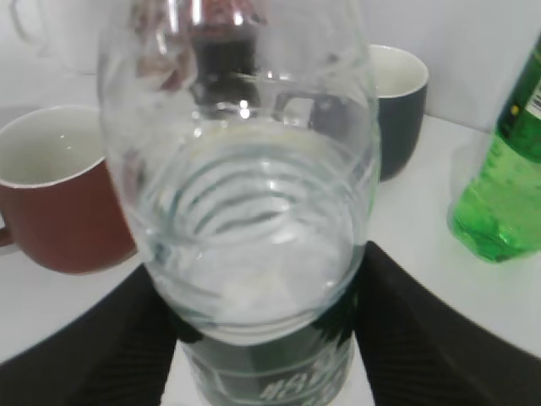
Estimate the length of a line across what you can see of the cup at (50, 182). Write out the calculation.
True size ≈ 9.6 cm
Endpoints: (31, 113), (75, 273)
Size in pixels = √((75 − 31)² + (273 − 113)²) = 166 px
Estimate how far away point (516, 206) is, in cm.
22.8
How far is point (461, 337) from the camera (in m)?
0.073
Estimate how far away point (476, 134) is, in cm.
32.9
